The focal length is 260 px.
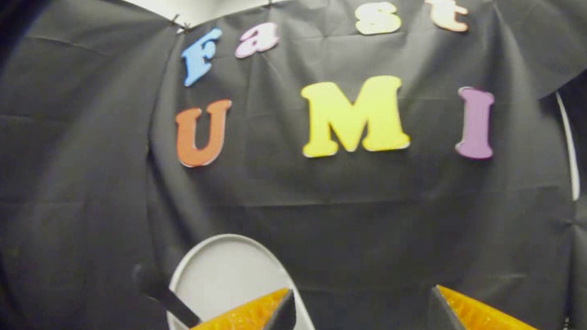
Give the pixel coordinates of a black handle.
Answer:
(165, 293)

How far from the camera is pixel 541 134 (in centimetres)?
62.6

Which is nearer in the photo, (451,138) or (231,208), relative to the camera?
(451,138)

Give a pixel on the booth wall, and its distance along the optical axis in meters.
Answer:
(368,235), 0.918 meters

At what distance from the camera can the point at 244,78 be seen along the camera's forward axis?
1.166 m

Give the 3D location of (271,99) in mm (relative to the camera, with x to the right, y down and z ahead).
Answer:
(-105, -324, 1105)

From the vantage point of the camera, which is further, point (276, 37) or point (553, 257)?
point (276, 37)

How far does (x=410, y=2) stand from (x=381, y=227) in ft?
3.997

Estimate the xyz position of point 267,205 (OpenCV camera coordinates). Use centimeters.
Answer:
(-10.9, 18.6, 106.3)

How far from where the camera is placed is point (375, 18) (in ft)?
3.277

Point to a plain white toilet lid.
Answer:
[230,275]

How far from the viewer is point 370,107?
94.7 cm

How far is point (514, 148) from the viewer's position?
72.0 cm

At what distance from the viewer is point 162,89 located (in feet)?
4.217

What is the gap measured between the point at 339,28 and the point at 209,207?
1095mm

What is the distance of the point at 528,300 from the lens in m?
0.561

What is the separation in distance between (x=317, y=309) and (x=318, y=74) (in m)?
1.142

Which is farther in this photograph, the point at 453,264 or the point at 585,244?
the point at 453,264

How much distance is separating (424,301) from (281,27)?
159.1cm

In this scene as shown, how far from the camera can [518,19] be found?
60.9 cm
